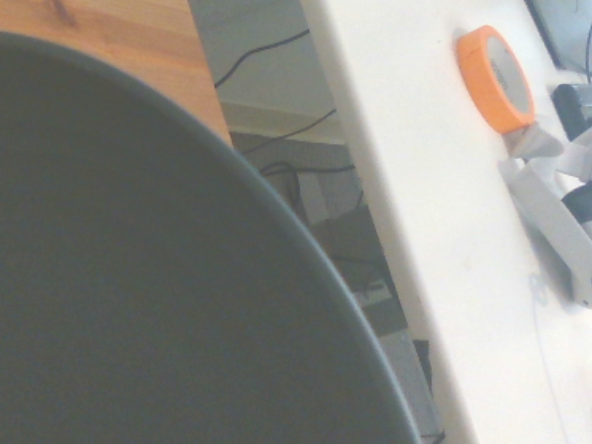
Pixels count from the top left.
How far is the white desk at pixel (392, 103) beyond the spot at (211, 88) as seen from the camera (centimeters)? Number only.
16.2
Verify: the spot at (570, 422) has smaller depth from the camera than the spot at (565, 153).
yes
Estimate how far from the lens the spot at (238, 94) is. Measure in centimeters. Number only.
176.2
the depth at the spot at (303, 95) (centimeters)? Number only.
190.7
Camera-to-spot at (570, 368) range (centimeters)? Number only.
83.1
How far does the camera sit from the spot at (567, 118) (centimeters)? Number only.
109.2
